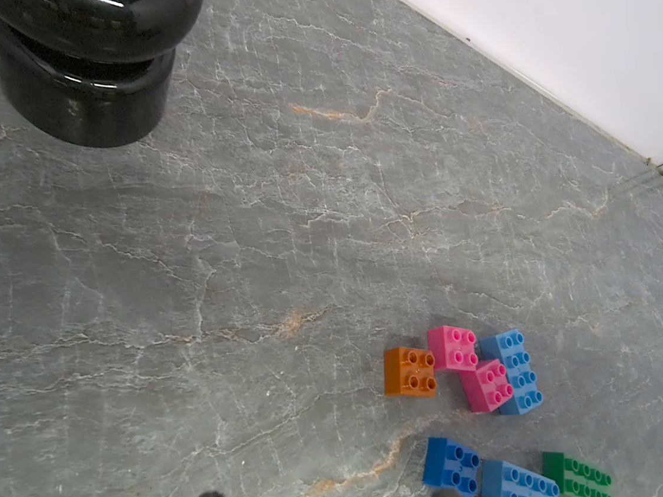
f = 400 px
The span of the pink brick @ x=448, y=340 from edge to edge is 3.6 centimeters.
